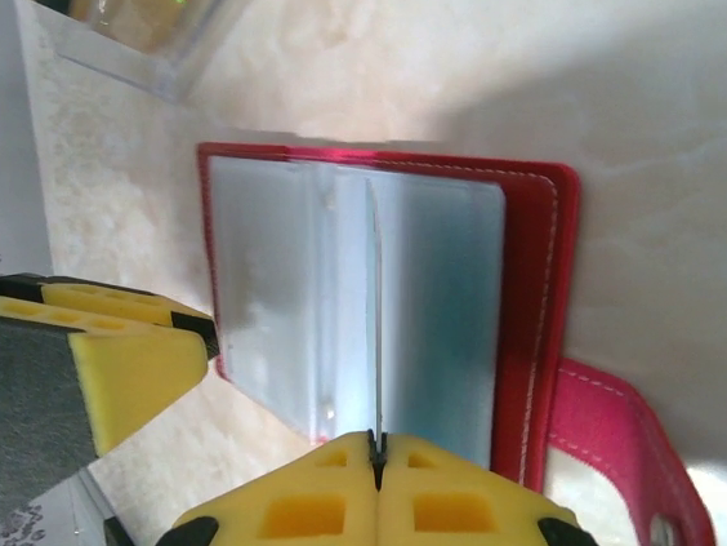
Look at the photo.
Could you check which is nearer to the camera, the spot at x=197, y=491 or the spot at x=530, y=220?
The spot at x=530, y=220
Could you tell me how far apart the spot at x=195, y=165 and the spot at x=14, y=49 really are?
48.6cm
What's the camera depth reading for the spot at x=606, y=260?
9.9cm
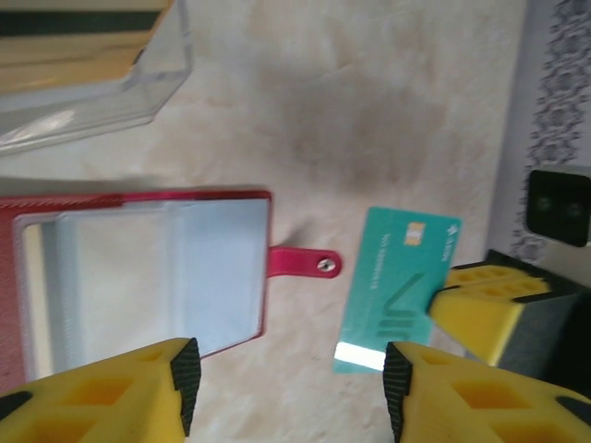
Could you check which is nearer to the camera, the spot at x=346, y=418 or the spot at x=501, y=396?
The spot at x=501, y=396
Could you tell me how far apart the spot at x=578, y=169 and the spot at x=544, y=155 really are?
52.6cm
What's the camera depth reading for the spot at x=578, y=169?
20.3cm
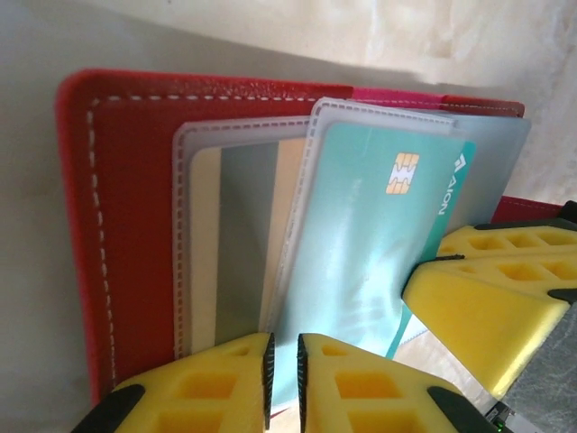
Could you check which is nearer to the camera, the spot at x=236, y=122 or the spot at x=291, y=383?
The spot at x=236, y=122
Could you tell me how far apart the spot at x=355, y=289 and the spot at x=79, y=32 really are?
8.7cm
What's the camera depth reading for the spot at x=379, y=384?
7.1cm
